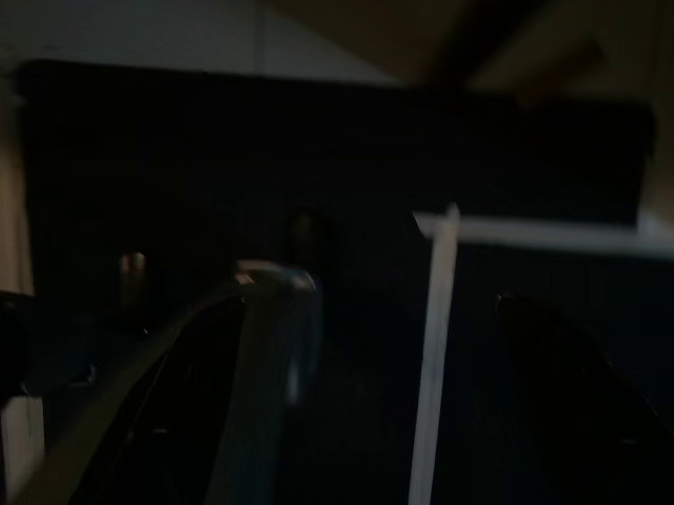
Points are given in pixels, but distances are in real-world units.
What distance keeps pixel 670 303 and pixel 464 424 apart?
1.183 feet

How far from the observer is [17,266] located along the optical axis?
630mm

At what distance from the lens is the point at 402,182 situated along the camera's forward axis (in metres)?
0.62

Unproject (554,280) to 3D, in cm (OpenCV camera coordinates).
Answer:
(32.6, 5.0, 63.8)

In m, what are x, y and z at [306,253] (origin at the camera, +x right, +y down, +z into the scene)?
(-0.044, 0.009, 0.628)

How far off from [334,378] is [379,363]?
0.07 meters

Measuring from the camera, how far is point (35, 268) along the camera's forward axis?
63.0cm

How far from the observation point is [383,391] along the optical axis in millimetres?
654

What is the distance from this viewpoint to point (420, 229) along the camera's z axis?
62.9 cm

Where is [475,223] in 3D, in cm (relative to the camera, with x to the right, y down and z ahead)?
(20.4, -3.5, 62.9)

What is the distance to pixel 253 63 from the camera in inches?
23.89

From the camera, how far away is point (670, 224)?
635 millimetres

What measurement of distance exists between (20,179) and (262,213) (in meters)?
0.35

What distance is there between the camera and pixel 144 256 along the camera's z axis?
0.62 metres

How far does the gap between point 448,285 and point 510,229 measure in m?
0.12

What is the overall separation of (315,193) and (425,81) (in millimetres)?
223

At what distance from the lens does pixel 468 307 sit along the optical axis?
0.64 m

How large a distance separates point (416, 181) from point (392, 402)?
0.34m
